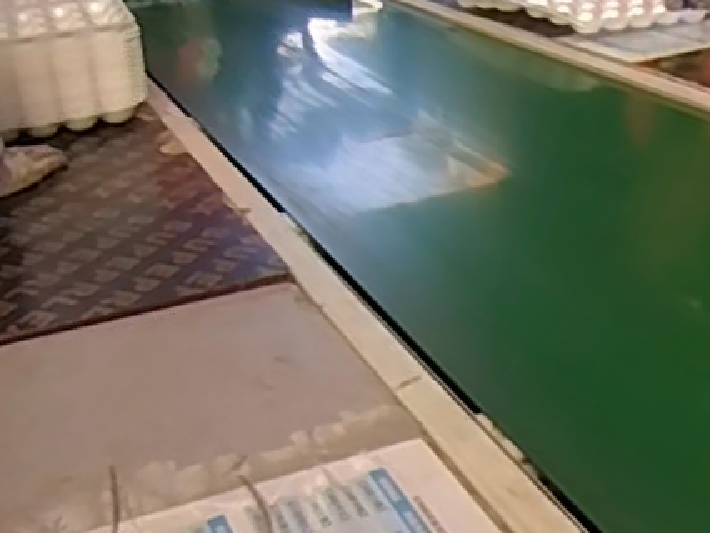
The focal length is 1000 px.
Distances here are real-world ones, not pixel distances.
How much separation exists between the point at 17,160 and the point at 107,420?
0.571 m

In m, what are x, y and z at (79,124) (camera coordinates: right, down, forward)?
(-0.389, -0.201, 1.392)

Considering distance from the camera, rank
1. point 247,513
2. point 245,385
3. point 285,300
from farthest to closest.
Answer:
point 285,300, point 245,385, point 247,513

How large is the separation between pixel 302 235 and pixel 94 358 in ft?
1.073

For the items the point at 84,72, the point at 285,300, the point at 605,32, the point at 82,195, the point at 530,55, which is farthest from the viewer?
the point at 530,55

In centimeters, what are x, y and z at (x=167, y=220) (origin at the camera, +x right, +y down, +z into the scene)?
(-20.4, -5.0, 107.9)

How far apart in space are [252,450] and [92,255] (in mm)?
390

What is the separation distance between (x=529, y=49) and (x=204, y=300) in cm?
118.9

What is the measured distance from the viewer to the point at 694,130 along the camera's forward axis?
1946 mm

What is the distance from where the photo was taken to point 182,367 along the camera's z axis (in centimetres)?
79.6

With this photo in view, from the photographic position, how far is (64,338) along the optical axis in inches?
33.90

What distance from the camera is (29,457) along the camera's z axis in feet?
2.270

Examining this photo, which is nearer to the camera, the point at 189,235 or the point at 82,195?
the point at 189,235

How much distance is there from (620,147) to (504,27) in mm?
343

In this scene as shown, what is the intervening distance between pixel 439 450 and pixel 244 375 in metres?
0.177

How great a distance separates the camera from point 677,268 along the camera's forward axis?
198.0cm

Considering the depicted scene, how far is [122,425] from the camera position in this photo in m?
0.719

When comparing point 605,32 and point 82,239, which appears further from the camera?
point 605,32

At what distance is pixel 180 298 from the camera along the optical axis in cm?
90.9

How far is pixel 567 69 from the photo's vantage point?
5.983ft

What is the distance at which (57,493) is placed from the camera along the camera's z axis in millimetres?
658

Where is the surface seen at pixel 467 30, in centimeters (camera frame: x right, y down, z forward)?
(22.4, -47.2, 201.2)

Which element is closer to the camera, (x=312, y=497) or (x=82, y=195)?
(x=312, y=497)
